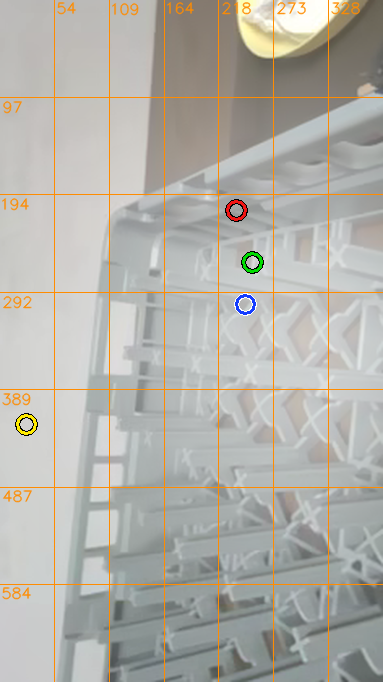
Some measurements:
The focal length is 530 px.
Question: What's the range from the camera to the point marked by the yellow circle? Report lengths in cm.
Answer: About 56.1 centimeters.

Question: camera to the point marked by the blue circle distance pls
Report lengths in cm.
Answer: It's roughly 41.7 centimeters from the lens.

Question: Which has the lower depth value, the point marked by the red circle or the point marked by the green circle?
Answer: The point marked by the red circle is in front.

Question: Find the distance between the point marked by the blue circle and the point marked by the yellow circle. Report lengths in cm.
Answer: I'd say 28.5 centimeters.

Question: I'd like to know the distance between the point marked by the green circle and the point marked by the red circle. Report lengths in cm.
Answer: It comes to 7.3 centimeters.

